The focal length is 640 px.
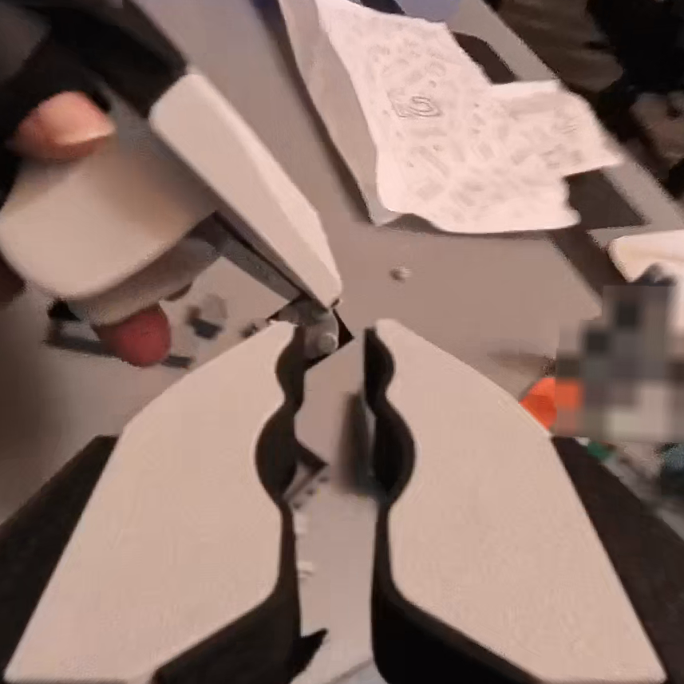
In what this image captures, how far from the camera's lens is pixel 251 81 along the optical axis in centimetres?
41.5

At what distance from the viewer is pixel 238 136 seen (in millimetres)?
137

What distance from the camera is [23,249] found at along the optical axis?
137 mm

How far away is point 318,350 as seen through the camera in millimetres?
153

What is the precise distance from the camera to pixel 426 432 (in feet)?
0.313

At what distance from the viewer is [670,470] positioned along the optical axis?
1.073 feet

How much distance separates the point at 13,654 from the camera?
0.208 feet

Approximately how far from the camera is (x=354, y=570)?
22.9 centimetres
